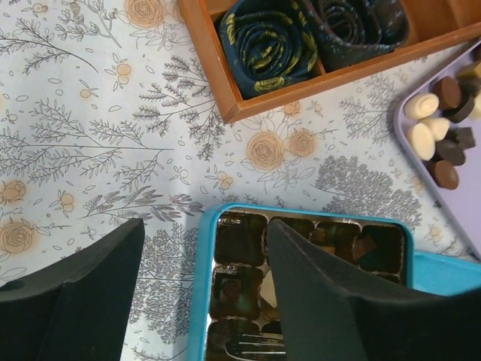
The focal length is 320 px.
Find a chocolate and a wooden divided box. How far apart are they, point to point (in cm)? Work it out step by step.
Chocolate: pixel (446, 89), depth ≈ 34.8 cm
Wooden divided box: pixel (449, 22), depth ≈ 33.1 cm
Gap across the image ≈ 6.6 cm
Depth gap = 34.8 - 33.1 = 1.7 cm
Total distance = √(gap across the image² + depth gap²) = √(6.6² + 1.7²) = 6.8 cm
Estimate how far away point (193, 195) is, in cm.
30.5
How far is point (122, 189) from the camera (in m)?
0.293
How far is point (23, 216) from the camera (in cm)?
27.5
